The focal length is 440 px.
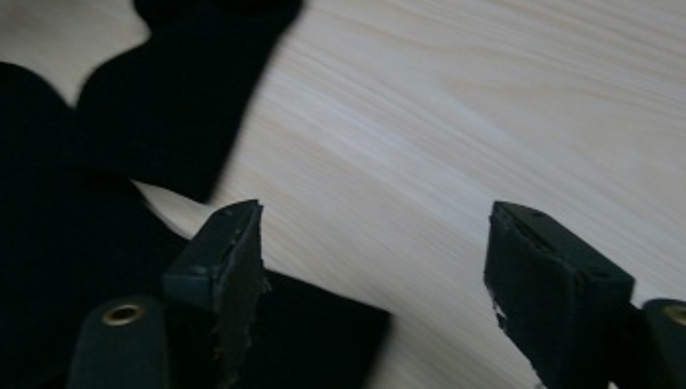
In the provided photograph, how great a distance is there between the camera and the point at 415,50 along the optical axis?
0.646 feet

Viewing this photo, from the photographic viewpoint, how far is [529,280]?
82 mm

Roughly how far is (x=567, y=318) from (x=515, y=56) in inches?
5.76

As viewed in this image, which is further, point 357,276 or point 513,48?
point 513,48

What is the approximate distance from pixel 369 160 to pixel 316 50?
2.60 inches

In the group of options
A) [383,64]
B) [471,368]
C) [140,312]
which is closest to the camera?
[140,312]

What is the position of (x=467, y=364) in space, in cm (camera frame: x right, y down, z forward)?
(4.1, 5.5, 14.0)

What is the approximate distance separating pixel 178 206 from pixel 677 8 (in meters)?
0.23

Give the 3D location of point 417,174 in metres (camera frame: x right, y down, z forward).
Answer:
(0.029, -0.008, 0.171)

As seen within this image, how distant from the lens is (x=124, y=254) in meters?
0.17

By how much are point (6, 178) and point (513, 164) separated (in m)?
0.23

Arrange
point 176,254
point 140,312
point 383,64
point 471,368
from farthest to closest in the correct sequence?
point 383,64 → point 176,254 → point 471,368 → point 140,312

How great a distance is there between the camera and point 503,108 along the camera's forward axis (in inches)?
6.98

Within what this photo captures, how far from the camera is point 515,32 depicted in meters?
0.19

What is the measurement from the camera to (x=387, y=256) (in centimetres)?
15.9

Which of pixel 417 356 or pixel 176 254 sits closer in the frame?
pixel 417 356

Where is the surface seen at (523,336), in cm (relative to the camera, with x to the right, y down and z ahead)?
(3.5, 2.8, 8.5)

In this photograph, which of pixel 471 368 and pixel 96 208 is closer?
pixel 471 368

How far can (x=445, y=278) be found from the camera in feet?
0.50

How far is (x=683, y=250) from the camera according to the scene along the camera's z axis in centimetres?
14.4

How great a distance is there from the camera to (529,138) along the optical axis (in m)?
0.17

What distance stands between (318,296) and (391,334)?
1.16 inches

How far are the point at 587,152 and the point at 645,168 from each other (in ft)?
0.07
